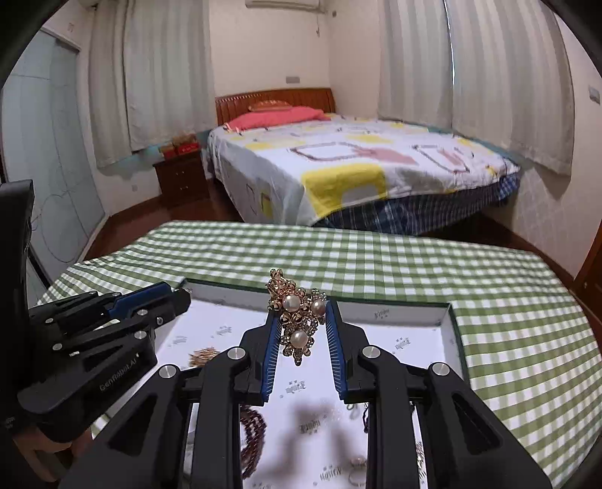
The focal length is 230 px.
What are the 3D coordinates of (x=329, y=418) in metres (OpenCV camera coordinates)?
(0.022, 0.144, 0.161)

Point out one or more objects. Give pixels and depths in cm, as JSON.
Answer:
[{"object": "tray", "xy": [447, 319], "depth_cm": 20.6}]

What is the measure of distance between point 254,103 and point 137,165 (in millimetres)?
1383

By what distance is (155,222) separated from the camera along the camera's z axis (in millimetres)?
1704

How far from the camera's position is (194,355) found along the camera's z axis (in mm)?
218

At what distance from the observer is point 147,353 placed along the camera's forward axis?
3.23 inches

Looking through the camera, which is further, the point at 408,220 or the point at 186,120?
the point at 186,120

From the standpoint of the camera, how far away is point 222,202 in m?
1.85

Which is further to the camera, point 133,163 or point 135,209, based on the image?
point 135,209

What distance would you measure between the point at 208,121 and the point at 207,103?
193mm

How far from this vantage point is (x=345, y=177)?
1.578 ft

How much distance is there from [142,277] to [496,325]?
0.55 m

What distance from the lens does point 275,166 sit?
54.6 centimetres

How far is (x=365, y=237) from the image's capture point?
16.44 inches

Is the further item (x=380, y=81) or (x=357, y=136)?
(x=380, y=81)

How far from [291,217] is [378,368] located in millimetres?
456

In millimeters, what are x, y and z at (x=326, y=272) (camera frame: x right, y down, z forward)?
(33, 30, 340)

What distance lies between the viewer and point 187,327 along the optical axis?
25.1 cm
